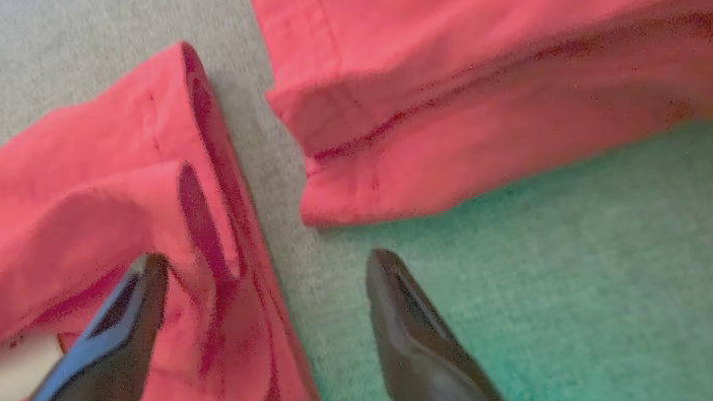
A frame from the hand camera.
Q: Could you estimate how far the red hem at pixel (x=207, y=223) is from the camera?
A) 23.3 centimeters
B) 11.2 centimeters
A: B)
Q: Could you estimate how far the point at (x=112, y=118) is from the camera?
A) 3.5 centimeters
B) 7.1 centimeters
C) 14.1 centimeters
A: C)
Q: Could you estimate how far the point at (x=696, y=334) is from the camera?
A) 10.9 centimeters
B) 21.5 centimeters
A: A)
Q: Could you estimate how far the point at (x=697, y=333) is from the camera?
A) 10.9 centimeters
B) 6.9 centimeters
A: A)
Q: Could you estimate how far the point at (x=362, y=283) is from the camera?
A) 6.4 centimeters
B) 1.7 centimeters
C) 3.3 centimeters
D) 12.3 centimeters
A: D)
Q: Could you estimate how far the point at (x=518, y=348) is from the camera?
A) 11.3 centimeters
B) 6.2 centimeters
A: A)
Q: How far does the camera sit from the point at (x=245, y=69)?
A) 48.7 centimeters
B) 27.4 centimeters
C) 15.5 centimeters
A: C)
